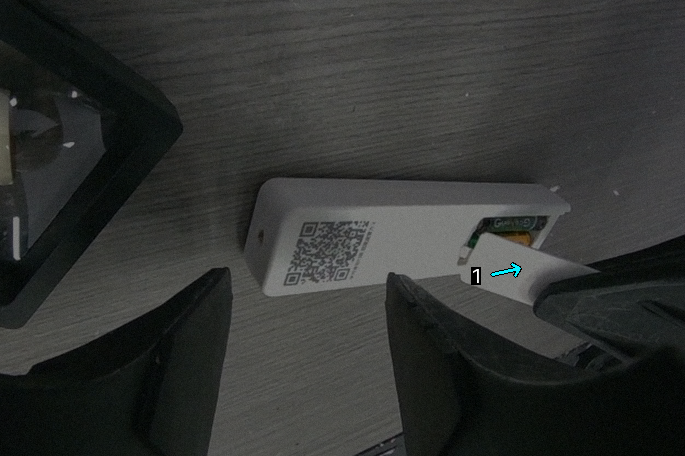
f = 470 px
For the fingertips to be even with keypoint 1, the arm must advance 2.4 cm.
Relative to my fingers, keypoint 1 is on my right.
